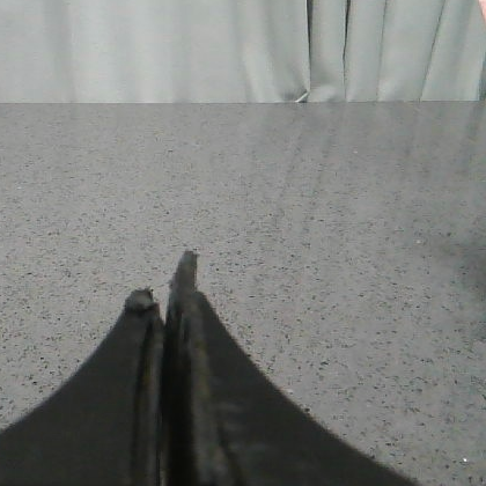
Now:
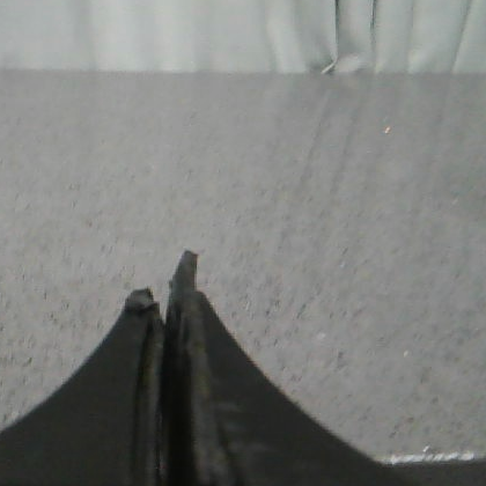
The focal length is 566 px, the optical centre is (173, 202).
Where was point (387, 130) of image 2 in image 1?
[358, 162]
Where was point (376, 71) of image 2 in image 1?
[348, 100]
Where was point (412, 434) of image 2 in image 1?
hidden
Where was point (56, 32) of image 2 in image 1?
[35, 67]
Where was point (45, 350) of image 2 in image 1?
[27, 410]
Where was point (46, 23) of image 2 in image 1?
[25, 58]
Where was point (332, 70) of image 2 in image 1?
[306, 99]
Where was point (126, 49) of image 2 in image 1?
[105, 81]
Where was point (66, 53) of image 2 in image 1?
[45, 87]
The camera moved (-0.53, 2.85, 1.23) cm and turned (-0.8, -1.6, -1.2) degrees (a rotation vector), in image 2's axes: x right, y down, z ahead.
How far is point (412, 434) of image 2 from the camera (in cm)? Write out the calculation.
Same point in image 1: hidden, so can't triangulate
Depth by eye ~ 26.1 cm
